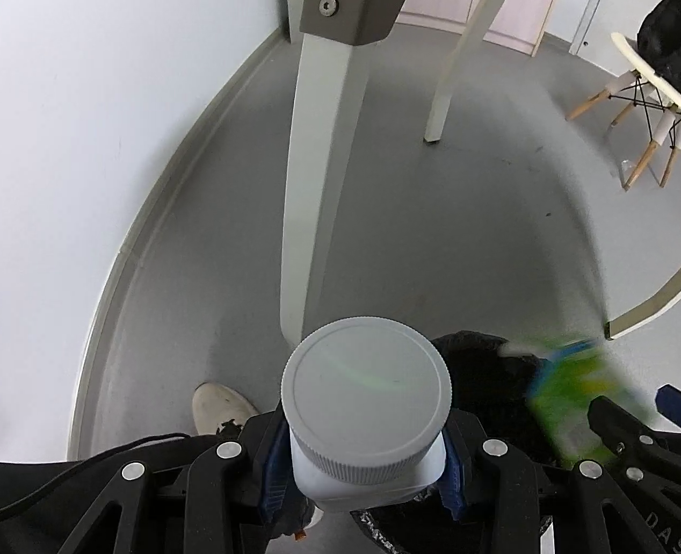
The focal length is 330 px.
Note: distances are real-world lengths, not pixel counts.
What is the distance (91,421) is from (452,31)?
205.8 cm

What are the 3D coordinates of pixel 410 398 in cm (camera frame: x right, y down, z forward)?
(1.5, 2.6, 6.7)

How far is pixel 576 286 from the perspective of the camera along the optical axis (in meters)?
0.63

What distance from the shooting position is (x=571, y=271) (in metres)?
0.65

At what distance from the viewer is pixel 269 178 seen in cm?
77.1

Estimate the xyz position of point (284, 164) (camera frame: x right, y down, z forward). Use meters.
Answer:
(-0.142, -0.285, 0.793)

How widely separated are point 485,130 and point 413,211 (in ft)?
1.44

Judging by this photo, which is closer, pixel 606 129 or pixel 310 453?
pixel 310 453

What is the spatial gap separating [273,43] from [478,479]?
1522 millimetres

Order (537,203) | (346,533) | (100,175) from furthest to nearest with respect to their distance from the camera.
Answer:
(537,203) → (100,175) → (346,533)

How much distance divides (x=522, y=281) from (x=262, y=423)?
26.87 inches

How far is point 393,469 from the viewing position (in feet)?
0.20

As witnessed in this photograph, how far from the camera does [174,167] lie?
75.2 centimetres

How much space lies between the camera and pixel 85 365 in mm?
512

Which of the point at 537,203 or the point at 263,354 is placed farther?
the point at 537,203

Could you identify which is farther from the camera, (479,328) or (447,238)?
(447,238)

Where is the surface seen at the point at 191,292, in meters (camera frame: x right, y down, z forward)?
(-0.309, 0.025, 0.637)

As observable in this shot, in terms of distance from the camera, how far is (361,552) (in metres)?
0.41

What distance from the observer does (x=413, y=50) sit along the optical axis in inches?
44.42

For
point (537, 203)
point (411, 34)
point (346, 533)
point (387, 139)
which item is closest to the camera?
point (346, 533)

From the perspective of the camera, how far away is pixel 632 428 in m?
0.09

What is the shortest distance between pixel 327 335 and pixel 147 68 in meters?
0.79

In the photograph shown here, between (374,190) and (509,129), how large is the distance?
0.55 m
